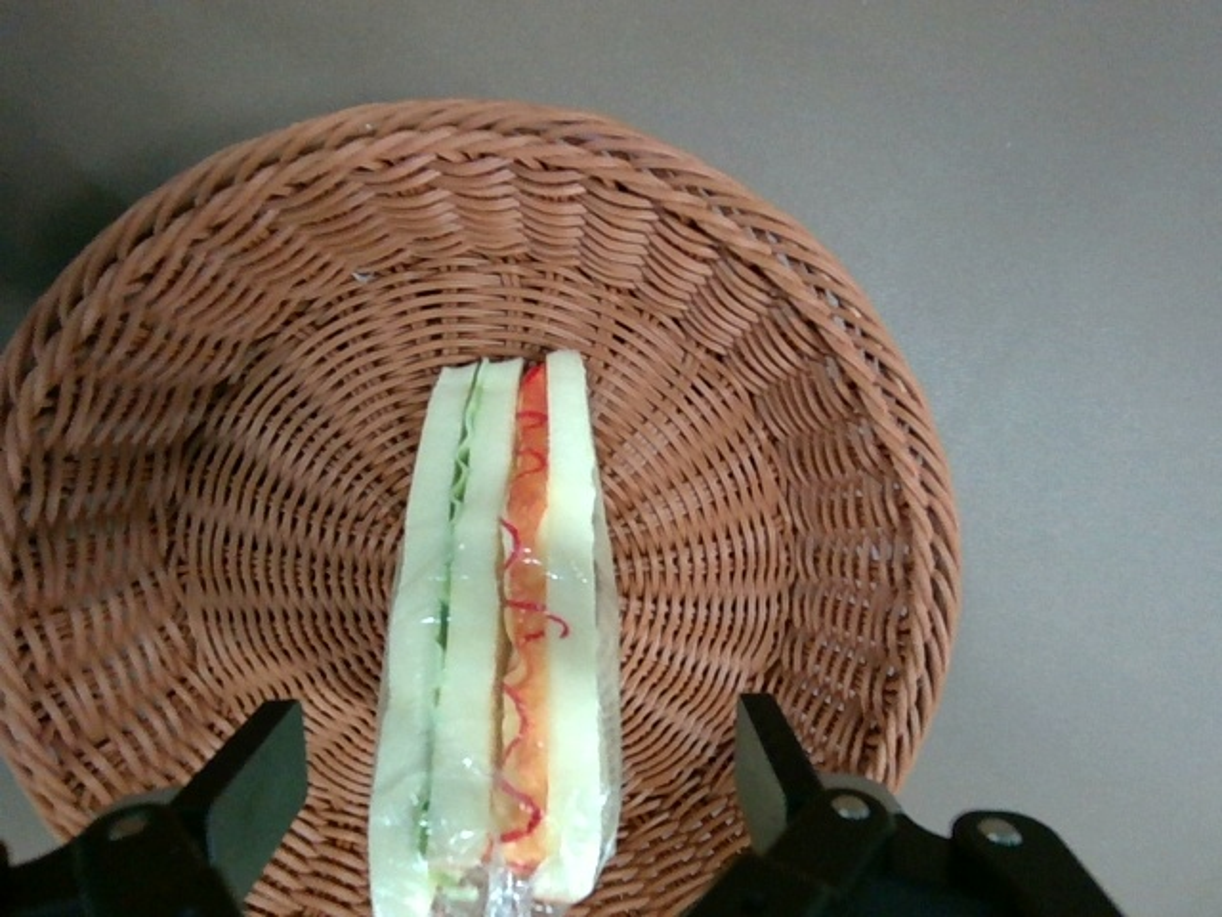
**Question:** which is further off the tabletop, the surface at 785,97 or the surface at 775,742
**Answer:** the surface at 775,742

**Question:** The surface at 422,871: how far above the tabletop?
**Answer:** 0.124 m

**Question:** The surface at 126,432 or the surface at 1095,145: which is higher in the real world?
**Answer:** the surface at 126,432

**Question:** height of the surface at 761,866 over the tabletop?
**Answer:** 0.185 m

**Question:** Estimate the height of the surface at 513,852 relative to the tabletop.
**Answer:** 0.124 m

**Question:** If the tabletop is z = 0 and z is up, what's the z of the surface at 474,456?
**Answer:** 0.050 m

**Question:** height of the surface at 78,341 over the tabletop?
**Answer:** 0.053 m

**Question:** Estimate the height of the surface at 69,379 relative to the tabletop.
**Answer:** 0.048 m

